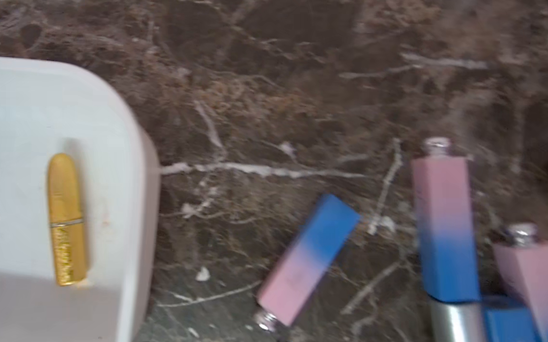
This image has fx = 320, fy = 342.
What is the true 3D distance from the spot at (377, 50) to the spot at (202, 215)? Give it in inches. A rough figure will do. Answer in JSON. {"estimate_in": 6}
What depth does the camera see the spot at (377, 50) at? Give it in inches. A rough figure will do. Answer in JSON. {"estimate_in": 8}
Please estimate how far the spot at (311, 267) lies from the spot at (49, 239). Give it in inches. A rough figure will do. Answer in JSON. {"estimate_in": 7}
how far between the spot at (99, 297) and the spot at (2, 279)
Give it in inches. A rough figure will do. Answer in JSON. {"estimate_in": 3}
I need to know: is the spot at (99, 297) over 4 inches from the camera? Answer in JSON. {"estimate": true}
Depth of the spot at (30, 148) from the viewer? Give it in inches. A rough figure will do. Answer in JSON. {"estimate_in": 8}
